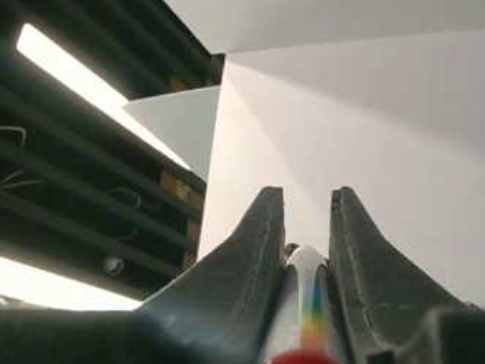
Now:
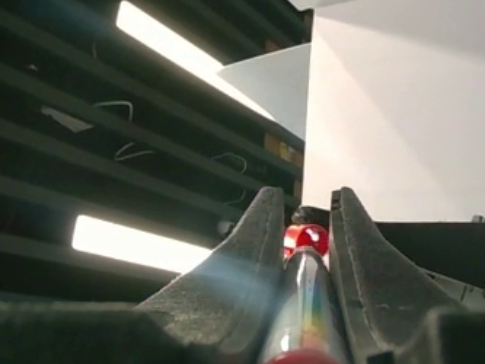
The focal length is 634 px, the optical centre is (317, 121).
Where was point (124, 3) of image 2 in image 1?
[27, 26]
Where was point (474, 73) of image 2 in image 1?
[373, 128]
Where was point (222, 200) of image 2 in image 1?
[111, 236]
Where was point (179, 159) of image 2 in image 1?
[70, 191]
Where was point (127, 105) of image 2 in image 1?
[20, 131]
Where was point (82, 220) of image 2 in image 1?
out of view
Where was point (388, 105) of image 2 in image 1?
[291, 152]
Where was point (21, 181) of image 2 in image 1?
out of view
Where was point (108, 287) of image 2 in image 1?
out of view
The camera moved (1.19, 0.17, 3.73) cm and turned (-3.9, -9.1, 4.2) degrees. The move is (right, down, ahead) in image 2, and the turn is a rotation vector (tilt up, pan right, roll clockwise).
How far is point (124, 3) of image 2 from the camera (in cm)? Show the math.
In image 1: (27, 26)
Lens distortion: small
Without the rotation = (27, 26) rotated by (3.9, 9.1, -4.2) degrees = (132, 5)
Parallax in x = 132 - 124 = 8 px, too small to triangulate
Estimated depth ≈ 218.7 cm
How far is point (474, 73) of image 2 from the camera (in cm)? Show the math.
In image 1: (373, 128)
Lens distortion: small
Without the rotation = (373, 128) rotated by (3.9, 9.1, -4.2) degrees = (476, 76)
Parallax in y = 76 - 73 = 3 px, too small to triangulate
Estimated depth ≈ 80.5 cm
